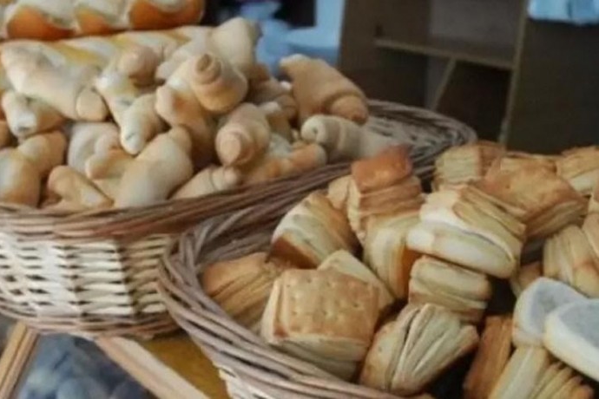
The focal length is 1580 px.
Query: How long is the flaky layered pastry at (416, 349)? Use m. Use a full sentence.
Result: In the real world, the longest dimension of the flaky layered pastry at (416, 349) is about 0.07 m.
